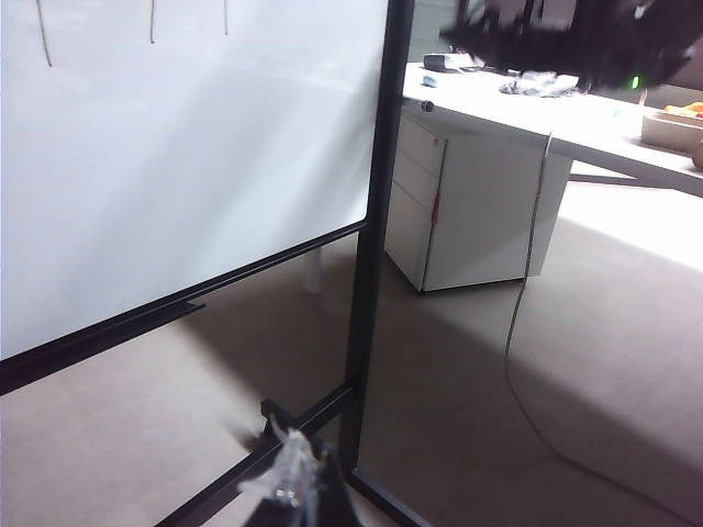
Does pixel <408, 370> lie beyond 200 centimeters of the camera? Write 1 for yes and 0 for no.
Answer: 0
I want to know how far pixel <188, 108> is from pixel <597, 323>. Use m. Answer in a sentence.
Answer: Pixel <188, 108> and pixel <597, 323> are 1.686 meters apart.
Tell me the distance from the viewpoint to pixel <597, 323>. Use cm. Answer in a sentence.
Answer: Measured from the camera, pixel <597, 323> is 177.8 centimeters away.
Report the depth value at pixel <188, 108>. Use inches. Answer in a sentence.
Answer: Relative to the camera, pixel <188, 108> sits at a depth of 18.4 inches.
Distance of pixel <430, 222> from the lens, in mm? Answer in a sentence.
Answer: Measured from the camera, pixel <430, 222> is 1704 millimeters away.
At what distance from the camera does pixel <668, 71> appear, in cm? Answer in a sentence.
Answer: The camera is separated from pixel <668, 71> by 47.7 centimeters.
